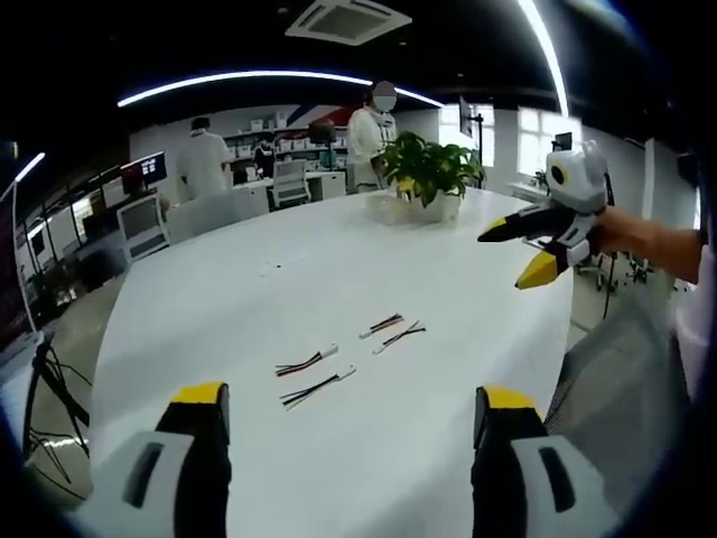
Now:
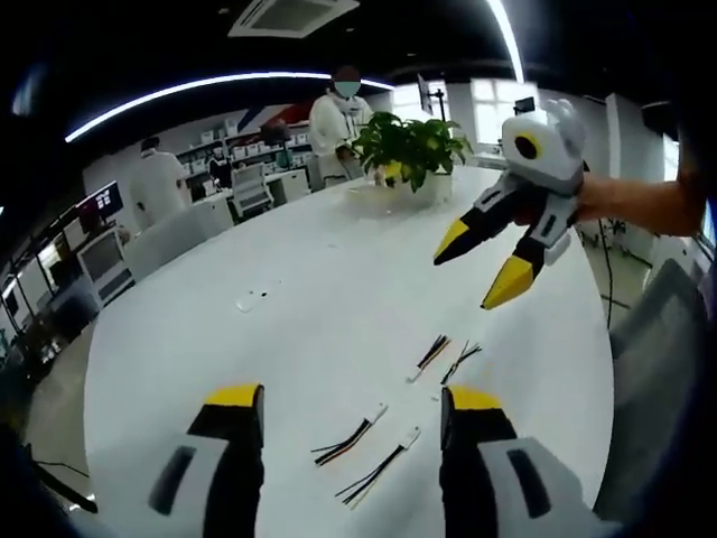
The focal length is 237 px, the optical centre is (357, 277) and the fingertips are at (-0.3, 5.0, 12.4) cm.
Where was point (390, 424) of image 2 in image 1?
[335, 360]
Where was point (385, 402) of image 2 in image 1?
[337, 344]
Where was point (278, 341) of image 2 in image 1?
[279, 298]
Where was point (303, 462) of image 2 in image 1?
[267, 372]
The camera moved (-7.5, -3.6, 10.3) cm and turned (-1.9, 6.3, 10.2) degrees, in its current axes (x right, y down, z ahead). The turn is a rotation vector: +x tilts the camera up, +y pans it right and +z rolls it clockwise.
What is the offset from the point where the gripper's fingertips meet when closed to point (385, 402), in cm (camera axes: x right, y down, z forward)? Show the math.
In image 1: (337, 344)
Lens distortion: small
Corrected for the turn = (337, 344) rotated by (1.9, -6.3, -10.2) degrees = (322, 341)
Parallax in x = 322 − 385 = -63 px
Pixels from centre = 322 − 357 = -35 px
Depth = (focal length × move right − pixels from centre × move ahead) / parallax = (237 × (-7.5) − (-35) × 10.3) / (-63) = (-1777.5 − (-360.5)) / (-63) = -1417 / (-63) = 22.5 cm
Right of the camera ≈ 3.0 cm
Down from the camera ≈ 13.2 cm
Offset = (right, down, depth) − fingertips = (3.0, 13.2, 22.5) − (-0.3, 5.0, 12.4) = (3.3, 8.2, 10.1) cm
Between the fingers? no
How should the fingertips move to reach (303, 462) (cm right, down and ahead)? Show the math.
In image 1: (267, 372)
Lens distortion: too large to triangulate
Depth ≈ 16.9 cm
Right of the camera ≈ -5.2 cm
Down from the camera ≈ 17.5 cm
Offset = (right, down, depth) − fingertips = (-5.2, 17.5, 16.9) − (-0.3, 5.0, 12.4) = (-4.9, 12.5, 4.5) cm
Between the fingers? no
